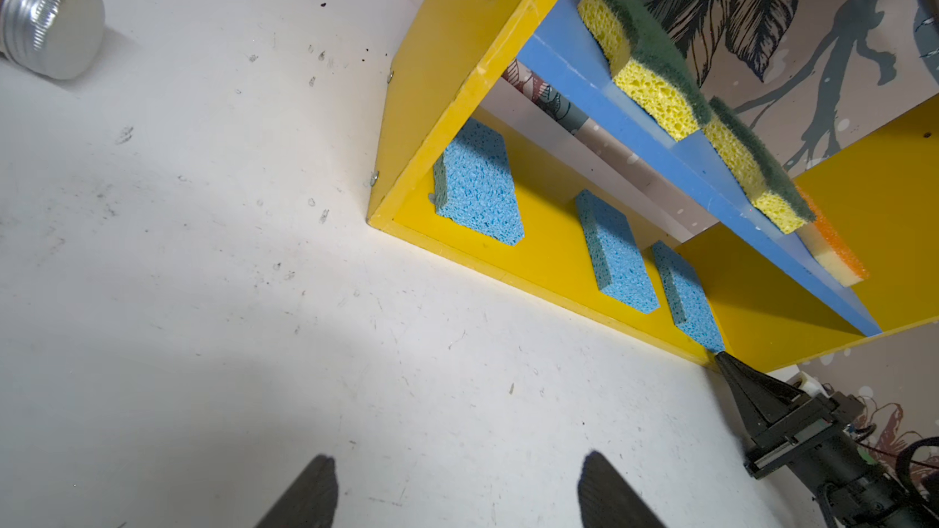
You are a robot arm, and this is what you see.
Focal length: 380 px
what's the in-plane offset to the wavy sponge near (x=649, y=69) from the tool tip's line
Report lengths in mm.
Right: 105 mm, up: 80 mm
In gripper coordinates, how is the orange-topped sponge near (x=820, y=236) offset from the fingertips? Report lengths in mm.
Right: 342 mm, down: 54 mm, forward: 253 mm
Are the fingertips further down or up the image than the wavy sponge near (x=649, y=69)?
Down
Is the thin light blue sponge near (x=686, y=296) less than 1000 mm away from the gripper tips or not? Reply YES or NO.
YES
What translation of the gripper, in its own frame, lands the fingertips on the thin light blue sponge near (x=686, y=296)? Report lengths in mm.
Right: 277 mm, down: 152 mm, forward: 311 mm
